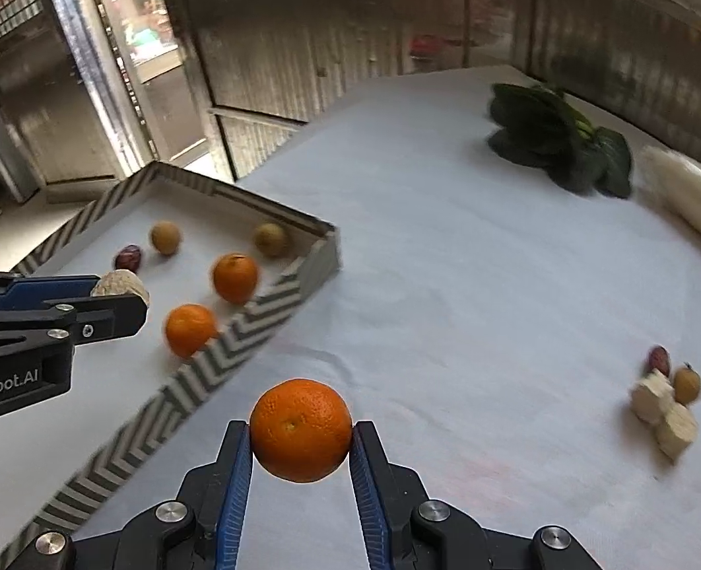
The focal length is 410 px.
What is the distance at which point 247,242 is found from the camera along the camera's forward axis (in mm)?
305

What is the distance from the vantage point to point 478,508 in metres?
0.172

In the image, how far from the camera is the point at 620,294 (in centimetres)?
25.9

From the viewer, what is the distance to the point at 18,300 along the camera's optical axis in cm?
12.9

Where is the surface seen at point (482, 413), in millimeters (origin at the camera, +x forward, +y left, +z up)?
(207, -74, -68)

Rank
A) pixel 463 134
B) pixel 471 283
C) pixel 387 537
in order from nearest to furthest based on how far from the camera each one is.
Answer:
pixel 387 537 < pixel 471 283 < pixel 463 134

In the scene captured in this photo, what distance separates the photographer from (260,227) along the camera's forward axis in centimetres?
28.4

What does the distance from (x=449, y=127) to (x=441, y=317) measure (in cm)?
26.7

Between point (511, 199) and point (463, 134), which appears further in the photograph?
point (463, 134)

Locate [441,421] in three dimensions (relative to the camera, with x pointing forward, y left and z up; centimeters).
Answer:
(20.6, -5.0, -7.1)

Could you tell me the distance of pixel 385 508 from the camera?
7.7 centimetres

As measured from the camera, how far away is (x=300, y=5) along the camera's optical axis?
66.9 cm

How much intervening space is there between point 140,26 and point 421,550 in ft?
6.851

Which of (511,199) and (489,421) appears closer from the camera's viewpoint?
(489,421)

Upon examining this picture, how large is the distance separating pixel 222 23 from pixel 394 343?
3.079 ft

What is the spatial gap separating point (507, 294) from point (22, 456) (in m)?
0.348

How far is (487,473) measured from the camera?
185 mm

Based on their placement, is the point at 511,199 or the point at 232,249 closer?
the point at 232,249

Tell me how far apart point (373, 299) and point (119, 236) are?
24.0 cm

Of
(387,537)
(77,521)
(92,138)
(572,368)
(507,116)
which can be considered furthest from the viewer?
(92,138)

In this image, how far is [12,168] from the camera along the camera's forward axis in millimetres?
1845

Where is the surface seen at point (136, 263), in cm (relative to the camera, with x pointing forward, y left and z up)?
(29.2, 16.8, 2.0)

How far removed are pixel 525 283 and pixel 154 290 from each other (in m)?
0.269
